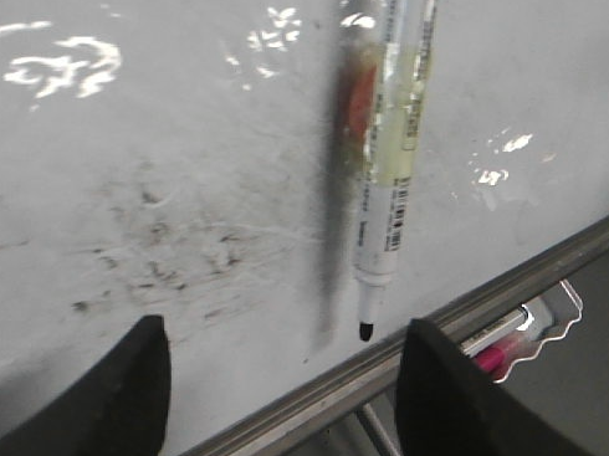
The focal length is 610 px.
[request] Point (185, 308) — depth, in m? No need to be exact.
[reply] approx. 0.19 metres
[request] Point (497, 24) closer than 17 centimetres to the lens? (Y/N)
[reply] N
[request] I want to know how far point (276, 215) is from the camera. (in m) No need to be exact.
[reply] approx. 0.20 metres
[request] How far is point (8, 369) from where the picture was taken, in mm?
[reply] approx. 156 millimetres
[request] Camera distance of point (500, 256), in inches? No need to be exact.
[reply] approx. 11 inches
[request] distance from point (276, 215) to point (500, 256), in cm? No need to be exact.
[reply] approx. 14 centimetres
